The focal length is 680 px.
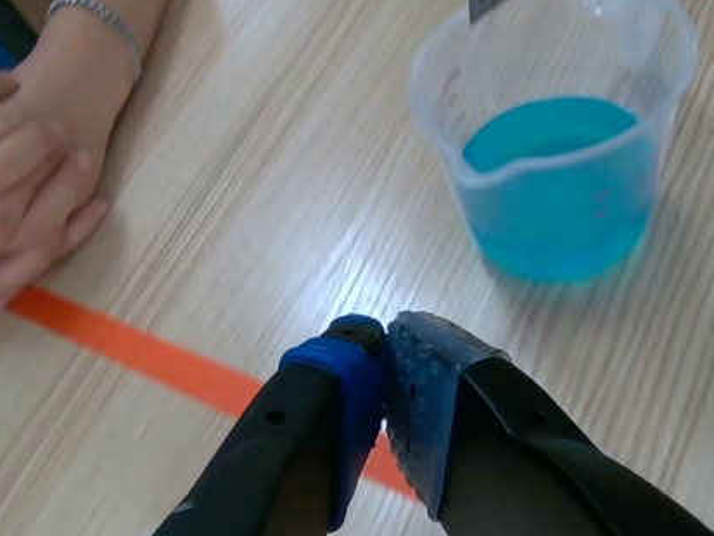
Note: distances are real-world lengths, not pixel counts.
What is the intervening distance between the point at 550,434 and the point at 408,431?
0.03 meters

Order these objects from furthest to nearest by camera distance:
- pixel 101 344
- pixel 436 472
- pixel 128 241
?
pixel 128 241
pixel 101 344
pixel 436 472

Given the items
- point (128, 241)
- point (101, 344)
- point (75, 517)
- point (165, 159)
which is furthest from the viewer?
point (165, 159)

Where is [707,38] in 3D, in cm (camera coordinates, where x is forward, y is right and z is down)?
(33.4, 16.6, -10.8)

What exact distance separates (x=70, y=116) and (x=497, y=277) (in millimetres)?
255

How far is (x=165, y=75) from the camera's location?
45.5cm

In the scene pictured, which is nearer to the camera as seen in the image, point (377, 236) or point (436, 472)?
point (436, 472)

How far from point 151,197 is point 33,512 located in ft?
0.59

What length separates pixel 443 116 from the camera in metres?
0.27

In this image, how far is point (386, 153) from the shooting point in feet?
1.16

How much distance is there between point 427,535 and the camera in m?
0.24

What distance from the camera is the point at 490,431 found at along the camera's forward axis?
0.280 ft

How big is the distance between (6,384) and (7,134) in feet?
0.42

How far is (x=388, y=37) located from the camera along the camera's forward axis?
0.41 meters

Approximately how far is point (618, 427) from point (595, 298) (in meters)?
0.06

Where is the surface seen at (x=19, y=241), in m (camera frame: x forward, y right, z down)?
(0.339, -0.171, -0.014)

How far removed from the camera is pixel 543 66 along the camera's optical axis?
11.46 inches

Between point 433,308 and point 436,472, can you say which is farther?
point 433,308

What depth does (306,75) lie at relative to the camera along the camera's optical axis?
0.41 meters

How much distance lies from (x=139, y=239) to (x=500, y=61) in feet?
0.69

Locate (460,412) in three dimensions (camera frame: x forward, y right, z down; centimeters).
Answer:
(9.2, 1.4, 2.0)

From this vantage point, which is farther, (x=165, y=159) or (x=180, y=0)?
(x=180, y=0)

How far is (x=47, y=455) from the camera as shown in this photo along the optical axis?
0.31m
